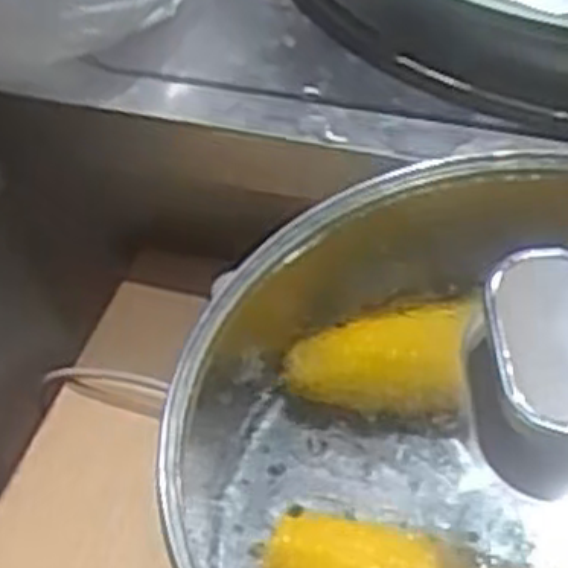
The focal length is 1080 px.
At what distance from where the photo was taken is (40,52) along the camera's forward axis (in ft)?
2.219

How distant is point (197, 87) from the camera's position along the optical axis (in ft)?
2.191

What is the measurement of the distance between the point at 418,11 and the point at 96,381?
1.015ft

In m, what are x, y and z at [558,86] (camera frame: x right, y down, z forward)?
(0.159, -0.114, 0.630)

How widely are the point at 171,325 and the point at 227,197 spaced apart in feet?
0.453

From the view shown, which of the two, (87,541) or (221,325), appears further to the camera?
(87,541)

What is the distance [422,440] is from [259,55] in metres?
0.310

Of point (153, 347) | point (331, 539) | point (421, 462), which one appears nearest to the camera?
point (331, 539)

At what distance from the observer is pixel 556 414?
0.337m

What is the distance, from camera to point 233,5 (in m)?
0.742

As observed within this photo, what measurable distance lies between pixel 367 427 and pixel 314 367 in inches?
1.46

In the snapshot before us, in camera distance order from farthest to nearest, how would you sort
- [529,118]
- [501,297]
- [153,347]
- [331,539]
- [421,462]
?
[153,347]
[529,118]
[421,462]
[331,539]
[501,297]

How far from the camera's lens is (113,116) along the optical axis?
2.209 ft

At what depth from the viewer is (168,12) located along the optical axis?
0.682m

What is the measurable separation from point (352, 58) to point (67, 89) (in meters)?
0.176

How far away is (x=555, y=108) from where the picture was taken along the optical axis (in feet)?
2.051

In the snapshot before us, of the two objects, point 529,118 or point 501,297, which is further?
point 529,118

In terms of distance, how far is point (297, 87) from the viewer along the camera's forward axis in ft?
2.174

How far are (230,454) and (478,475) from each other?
12.1 cm

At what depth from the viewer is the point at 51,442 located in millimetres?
692

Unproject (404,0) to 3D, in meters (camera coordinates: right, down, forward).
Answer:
(0.075, -0.176, 0.688)

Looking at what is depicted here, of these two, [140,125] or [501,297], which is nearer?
[501,297]

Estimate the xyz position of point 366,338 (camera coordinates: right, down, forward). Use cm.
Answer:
(3.7, 2.5, 48.6)
